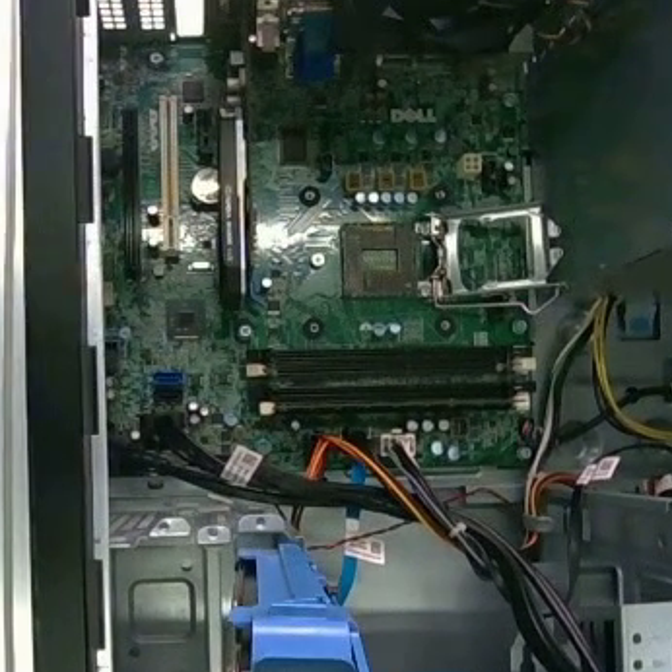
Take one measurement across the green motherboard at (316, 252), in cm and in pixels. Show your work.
Physical span ≈ 22.1 cm
Edges: (316, 18), (316, 432)
Span in pixels = 432 - 18 = 414 px
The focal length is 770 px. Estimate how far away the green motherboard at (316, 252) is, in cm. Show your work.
Distance = focal length · physical span / span in pixels = 770 · 22.1 / 414 = 41.1 cm
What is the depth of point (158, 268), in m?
0.431
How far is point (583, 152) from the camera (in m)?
0.394
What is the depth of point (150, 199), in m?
0.430
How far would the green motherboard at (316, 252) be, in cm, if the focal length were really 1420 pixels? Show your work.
Distance = focal length · physical span / span in pixels = 1420 · 22.1 / 414 = 75.8 cm
